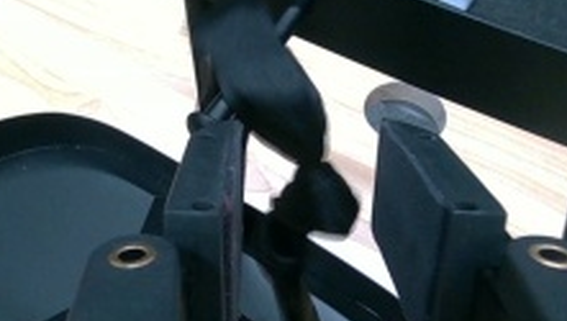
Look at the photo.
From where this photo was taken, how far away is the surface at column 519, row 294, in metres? 0.067 metres
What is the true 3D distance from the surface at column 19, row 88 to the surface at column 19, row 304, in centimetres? 14.7 centimetres
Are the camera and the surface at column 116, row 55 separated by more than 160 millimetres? yep
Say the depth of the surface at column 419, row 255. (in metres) 0.084 metres
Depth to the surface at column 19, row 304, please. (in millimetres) 265 millimetres
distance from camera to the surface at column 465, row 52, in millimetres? 114 millimetres
